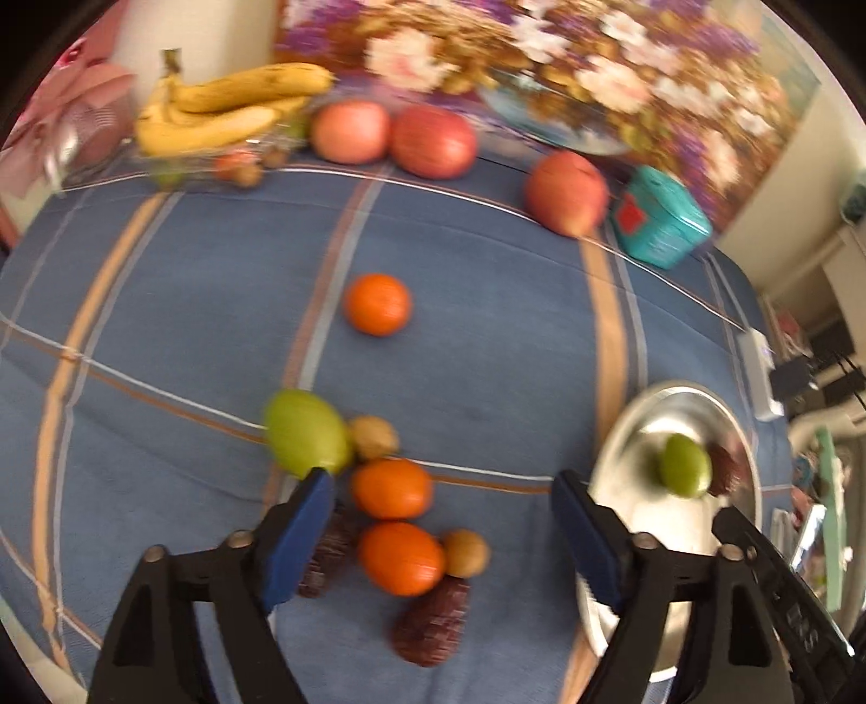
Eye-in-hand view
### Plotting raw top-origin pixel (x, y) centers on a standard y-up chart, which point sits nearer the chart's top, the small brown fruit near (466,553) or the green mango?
the small brown fruit

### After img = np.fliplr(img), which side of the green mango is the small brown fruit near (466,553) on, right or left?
left

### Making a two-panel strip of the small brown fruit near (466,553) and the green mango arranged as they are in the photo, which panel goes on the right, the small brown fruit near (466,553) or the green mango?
the small brown fruit

